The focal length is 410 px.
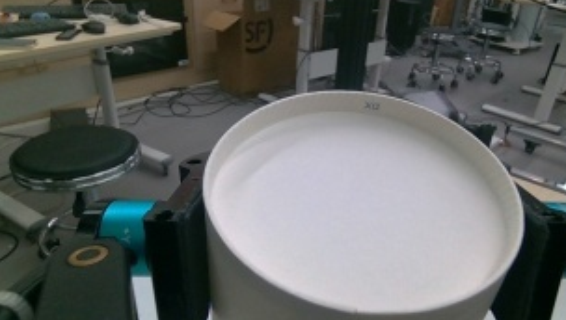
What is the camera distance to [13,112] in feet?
5.358

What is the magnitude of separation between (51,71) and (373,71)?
6.592 ft

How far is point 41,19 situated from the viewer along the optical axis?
56.92 inches

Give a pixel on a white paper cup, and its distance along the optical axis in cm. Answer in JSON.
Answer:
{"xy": [354, 259], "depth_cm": 7.1}

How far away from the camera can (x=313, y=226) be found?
77 millimetres

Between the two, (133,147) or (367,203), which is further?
(133,147)

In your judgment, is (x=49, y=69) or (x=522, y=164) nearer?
(x=49, y=69)

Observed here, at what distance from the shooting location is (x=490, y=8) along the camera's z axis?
366.0 centimetres

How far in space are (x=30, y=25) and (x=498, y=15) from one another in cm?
363.9

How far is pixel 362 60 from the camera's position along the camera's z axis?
1471 mm

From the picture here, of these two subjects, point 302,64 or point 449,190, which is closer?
point 449,190

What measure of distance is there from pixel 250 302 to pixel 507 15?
4.241 meters

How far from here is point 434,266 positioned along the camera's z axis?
7.0cm

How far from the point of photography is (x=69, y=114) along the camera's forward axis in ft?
7.159

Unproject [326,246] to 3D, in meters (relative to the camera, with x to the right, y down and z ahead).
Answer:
(0.008, 0.016, 0.073)

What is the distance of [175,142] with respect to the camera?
212.7cm

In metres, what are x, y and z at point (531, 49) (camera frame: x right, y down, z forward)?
(2.773, -1.234, 4.380)

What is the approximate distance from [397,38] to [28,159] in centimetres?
338.5
